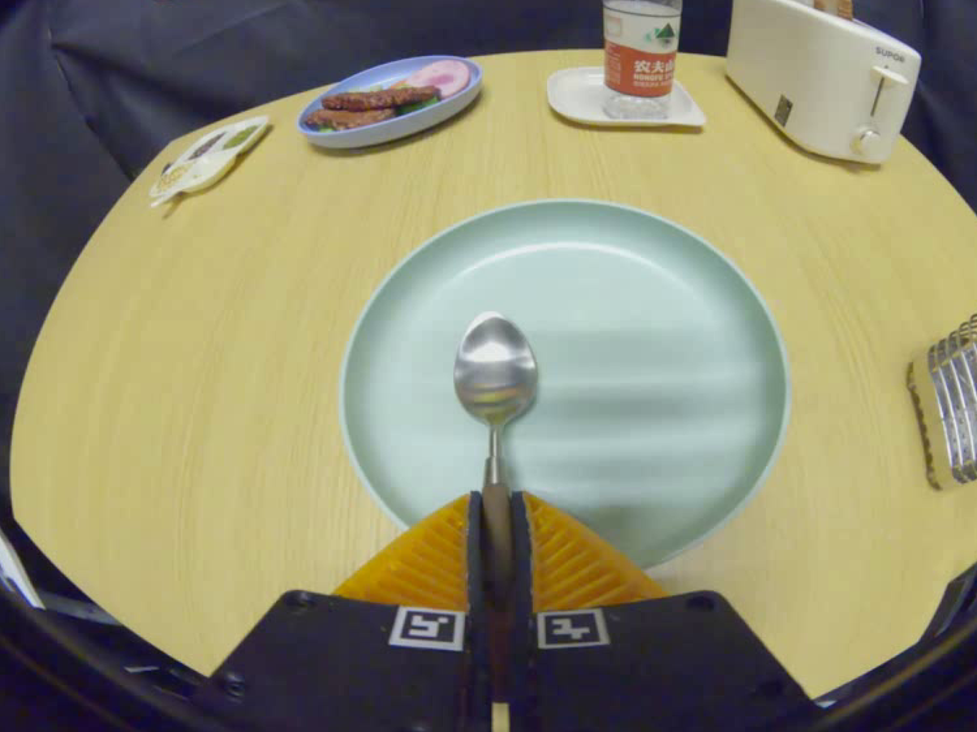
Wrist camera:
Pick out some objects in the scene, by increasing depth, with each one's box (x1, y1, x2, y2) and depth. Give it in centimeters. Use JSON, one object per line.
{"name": "light green plate", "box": [340, 201, 789, 567], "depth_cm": 18.4}
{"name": "white square plate", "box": [547, 66, 706, 128], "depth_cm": 36.2}
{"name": "blue oval plate", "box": [296, 56, 482, 148], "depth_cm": 42.2}

